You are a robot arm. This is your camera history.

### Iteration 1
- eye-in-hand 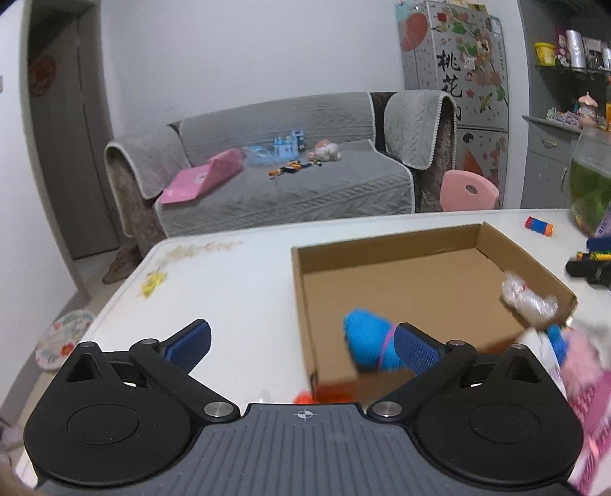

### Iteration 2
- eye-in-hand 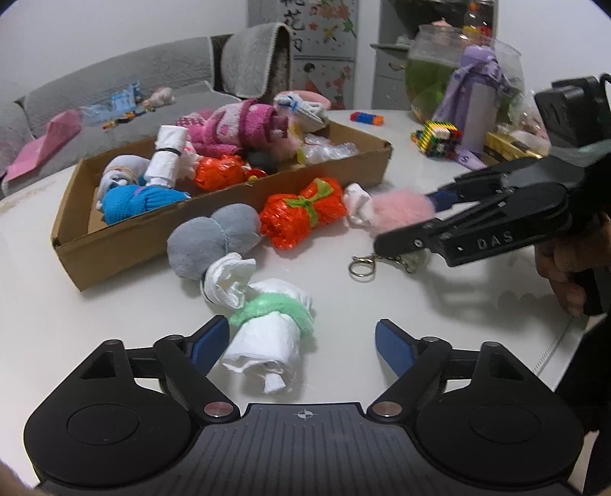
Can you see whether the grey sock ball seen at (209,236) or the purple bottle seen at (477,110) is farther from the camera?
the purple bottle
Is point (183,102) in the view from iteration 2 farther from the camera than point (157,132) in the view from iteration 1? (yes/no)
no
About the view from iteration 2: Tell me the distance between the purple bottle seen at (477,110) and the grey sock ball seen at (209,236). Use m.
approximately 0.44 m
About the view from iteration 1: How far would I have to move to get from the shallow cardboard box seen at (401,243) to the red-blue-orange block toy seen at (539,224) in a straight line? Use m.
approximately 0.36 m
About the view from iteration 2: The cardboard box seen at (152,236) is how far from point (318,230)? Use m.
approximately 0.13 m
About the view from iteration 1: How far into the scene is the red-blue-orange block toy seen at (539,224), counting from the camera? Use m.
approximately 0.46 m
